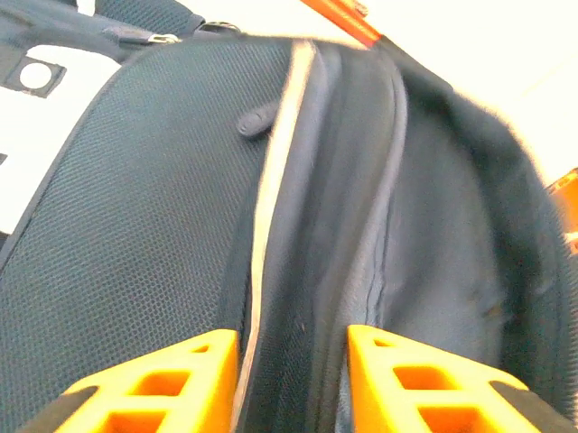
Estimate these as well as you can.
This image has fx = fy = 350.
In camera coordinates, the bag @ (135, 225) has a depth of sixteen centimetres.
Measured from the camera, the surface at (163, 129) is eighteen centimetres away.
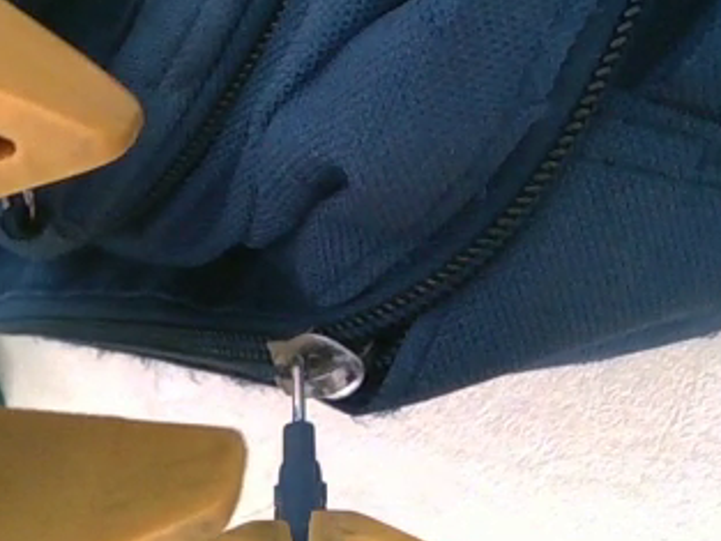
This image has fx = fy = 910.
In camera coordinates, the surface at (484, 100) has a depth of nine centimetres.
Measured from the camera, the silver slider @ (323, 367) is eleven centimetres away.
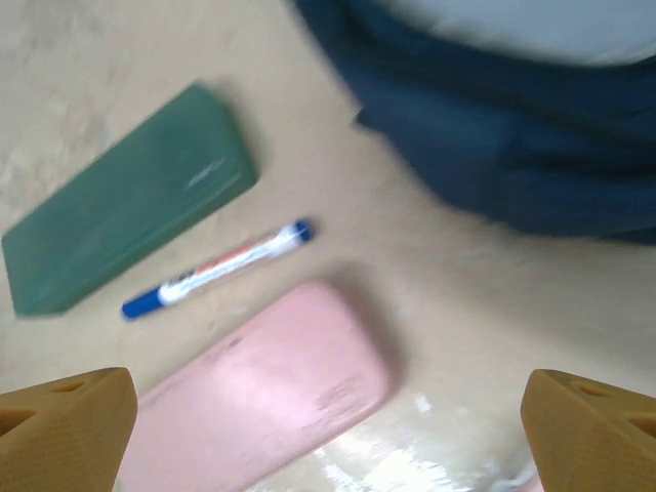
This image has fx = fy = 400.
In camera coordinates, the pen @ (215, 268) has a depth of twenty-four centimetres.
Measured from the camera, the surface at (530, 396) is nine centimetres away.
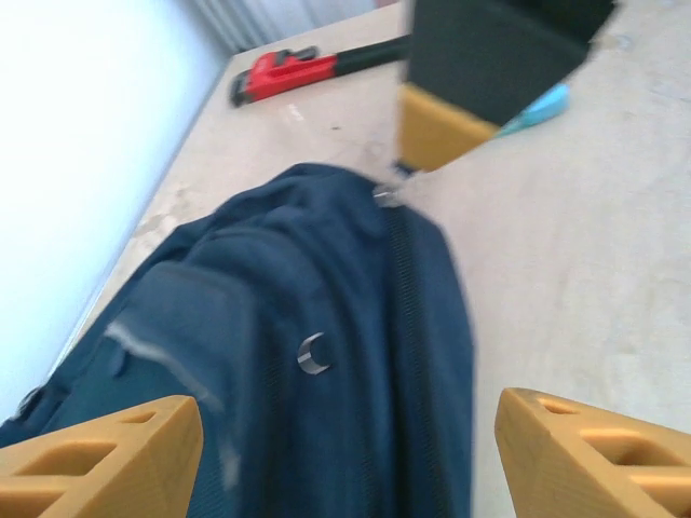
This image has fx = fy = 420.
In camera coordinates, the blue fabric @ (324, 356) has a depth of seventeen centimetres.
Measured from the camera, the surface at (507, 332) is twenty-six centimetres away.
